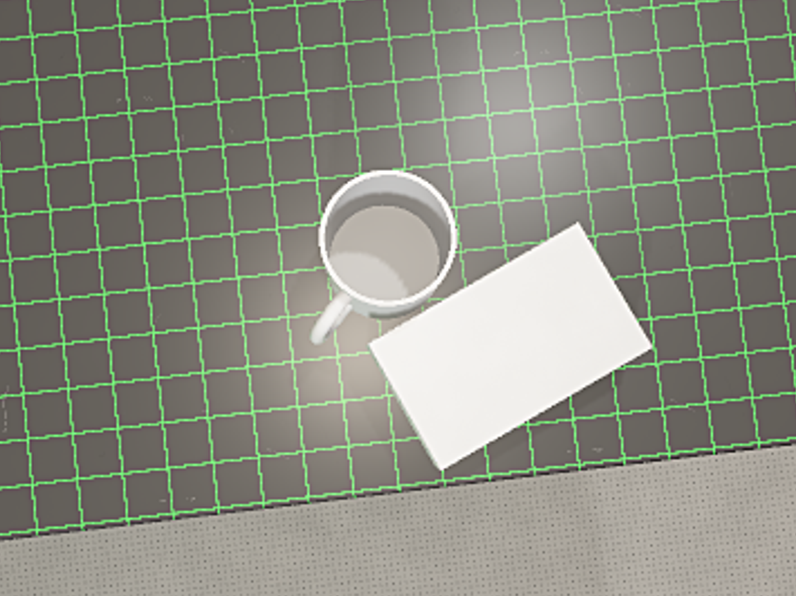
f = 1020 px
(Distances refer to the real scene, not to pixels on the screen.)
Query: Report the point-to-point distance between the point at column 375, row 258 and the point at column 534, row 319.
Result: Approximately 128 mm
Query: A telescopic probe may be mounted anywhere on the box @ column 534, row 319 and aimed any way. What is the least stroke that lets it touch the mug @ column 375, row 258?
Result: Approximately 6 mm
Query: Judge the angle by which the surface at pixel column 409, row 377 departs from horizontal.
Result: Approximately 0°
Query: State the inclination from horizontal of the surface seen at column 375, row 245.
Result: Approximately 0°
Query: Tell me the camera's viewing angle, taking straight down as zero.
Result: Approximately 6°
